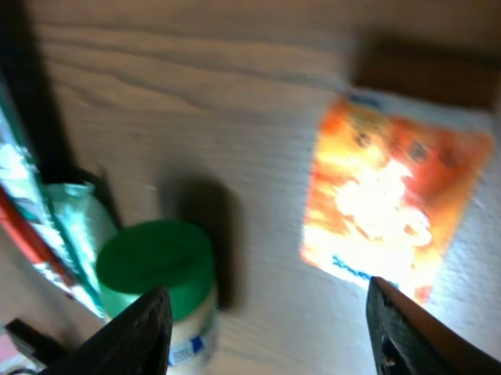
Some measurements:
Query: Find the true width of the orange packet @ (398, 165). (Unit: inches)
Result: about 1.9 inches
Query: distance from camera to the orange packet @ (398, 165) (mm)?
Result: about 103 millimetres
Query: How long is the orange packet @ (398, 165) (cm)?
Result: about 7.2 centimetres
